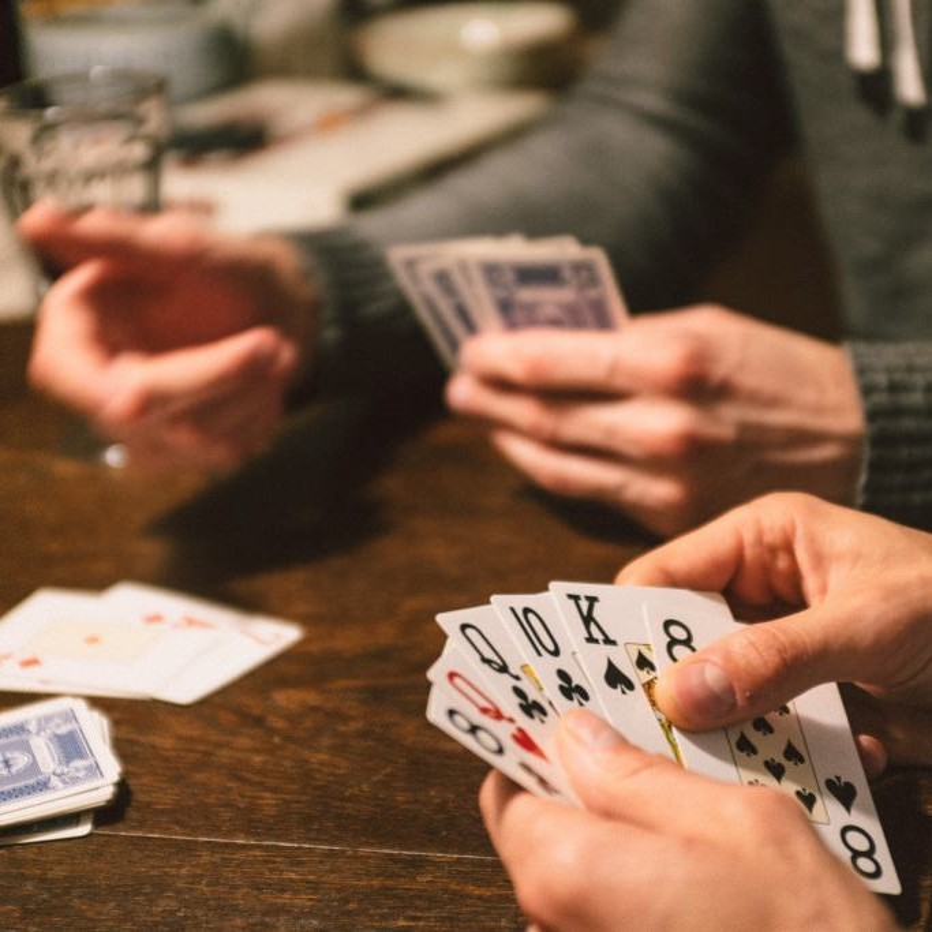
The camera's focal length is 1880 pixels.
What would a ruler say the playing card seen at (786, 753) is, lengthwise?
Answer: 3.9 inches
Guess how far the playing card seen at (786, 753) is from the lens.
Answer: 19.6 inches
